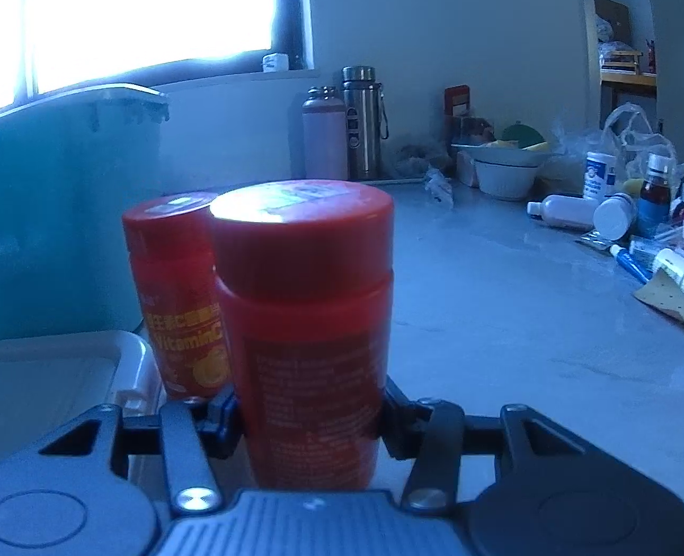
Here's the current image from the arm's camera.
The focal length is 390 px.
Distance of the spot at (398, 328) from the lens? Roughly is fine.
11 in
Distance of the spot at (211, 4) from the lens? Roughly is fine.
30 in
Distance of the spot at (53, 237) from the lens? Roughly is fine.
8 in
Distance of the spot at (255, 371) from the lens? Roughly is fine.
3 in
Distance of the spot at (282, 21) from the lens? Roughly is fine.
31 in
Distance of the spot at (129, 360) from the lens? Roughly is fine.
8 in
